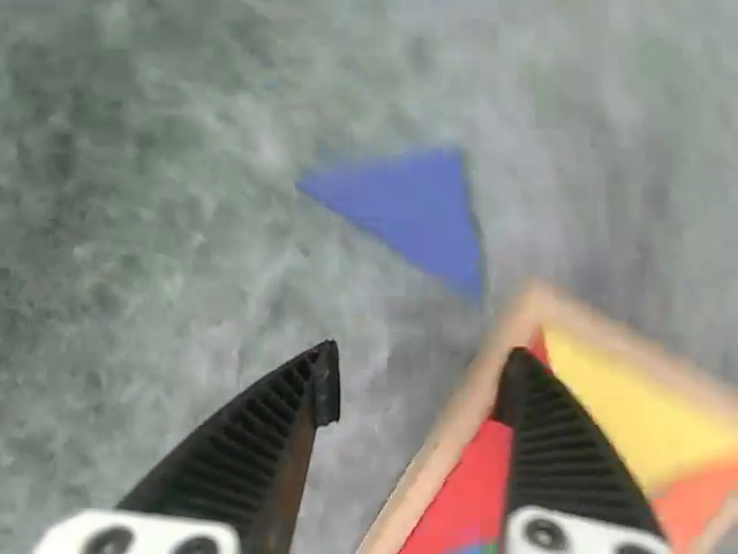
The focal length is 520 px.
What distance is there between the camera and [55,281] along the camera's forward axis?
15.3 centimetres

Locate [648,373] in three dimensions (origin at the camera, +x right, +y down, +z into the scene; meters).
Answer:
(0.091, 0.033, 0.178)

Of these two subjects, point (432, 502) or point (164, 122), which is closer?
point (164, 122)

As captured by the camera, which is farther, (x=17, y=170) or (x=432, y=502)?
(x=432, y=502)

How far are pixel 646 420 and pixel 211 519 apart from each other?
0.158 meters

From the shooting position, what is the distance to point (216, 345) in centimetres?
16.4

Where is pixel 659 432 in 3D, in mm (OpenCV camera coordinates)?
(98, 54, 183)

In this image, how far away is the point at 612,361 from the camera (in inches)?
6.86

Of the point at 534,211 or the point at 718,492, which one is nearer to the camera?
the point at 534,211

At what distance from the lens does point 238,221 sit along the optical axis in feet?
0.511

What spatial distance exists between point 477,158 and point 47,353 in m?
0.144

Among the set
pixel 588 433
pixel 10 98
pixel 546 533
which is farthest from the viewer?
pixel 10 98

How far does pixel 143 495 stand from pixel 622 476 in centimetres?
7.8

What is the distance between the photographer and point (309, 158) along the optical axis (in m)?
0.154

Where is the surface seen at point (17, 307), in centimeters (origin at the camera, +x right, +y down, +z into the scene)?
(-10.7, 0.9, 15.4)

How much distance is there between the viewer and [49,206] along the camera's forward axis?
14.8cm

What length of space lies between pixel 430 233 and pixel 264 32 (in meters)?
0.075

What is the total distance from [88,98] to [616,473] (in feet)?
0.512

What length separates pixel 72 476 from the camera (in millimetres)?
168

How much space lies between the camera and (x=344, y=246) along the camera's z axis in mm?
162

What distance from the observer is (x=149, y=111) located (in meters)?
0.146

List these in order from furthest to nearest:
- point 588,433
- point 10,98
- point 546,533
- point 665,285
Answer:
point 665,285 > point 10,98 > point 588,433 > point 546,533

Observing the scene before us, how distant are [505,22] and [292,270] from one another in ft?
0.318
